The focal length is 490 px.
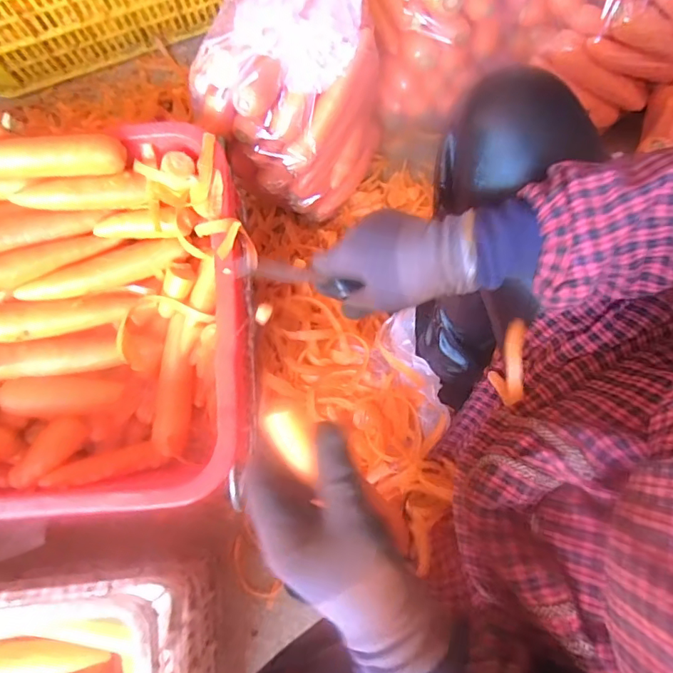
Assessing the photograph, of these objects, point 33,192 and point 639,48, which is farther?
point 639,48

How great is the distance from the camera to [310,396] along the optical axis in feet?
2.31

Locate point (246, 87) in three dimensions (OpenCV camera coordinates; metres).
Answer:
(-0.105, -0.293, 0.571)

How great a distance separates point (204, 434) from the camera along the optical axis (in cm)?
71.3

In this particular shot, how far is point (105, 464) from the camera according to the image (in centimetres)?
67.3

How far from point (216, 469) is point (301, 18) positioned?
521 millimetres

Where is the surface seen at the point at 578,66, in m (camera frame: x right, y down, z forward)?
(0.352, -0.392, 0.685)

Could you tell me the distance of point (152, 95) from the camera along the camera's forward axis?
0.91 meters

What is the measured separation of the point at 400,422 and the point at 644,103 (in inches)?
24.62

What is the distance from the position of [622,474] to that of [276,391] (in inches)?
18.27

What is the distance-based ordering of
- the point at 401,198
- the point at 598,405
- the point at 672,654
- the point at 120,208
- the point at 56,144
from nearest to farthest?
1. the point at 672,654
2. the point at 598,405
3. the point at 56,144
4. the point at 120,208
5. the point at 401,198

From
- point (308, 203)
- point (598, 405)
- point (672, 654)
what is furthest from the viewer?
point (308, 203)

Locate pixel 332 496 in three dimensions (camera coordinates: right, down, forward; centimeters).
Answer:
(-0.2, 9.1, 28.0)

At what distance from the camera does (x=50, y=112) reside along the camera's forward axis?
93.5 centimetres

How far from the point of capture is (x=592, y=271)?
13.18 inches

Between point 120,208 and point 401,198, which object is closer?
point 120,208

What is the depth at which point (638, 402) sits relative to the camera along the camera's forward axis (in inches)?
13.32

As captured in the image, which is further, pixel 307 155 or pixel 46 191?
pixel 307 155

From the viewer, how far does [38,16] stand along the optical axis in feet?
2.73

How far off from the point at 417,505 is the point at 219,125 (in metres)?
0.52

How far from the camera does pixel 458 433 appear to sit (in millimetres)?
560

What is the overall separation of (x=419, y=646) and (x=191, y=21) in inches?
42.06

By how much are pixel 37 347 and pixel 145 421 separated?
17.4cm
